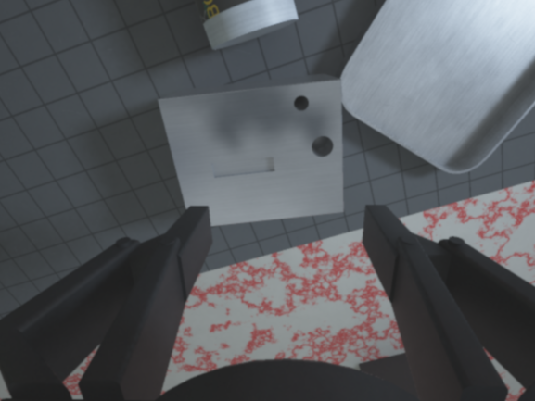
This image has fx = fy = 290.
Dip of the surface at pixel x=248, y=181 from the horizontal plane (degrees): 0
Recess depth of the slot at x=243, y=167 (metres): 0.003
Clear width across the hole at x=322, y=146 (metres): 0.015
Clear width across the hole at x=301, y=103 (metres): 0.010
